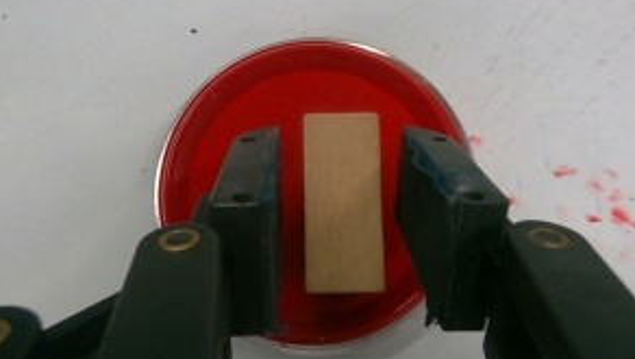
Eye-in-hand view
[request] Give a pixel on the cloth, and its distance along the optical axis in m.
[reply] I don't see the cloth anywhere in the frame.
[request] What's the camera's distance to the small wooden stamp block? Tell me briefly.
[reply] Roughly 0.098 meters.
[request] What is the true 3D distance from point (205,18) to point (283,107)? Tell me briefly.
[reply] Roughly 0.044 meters.
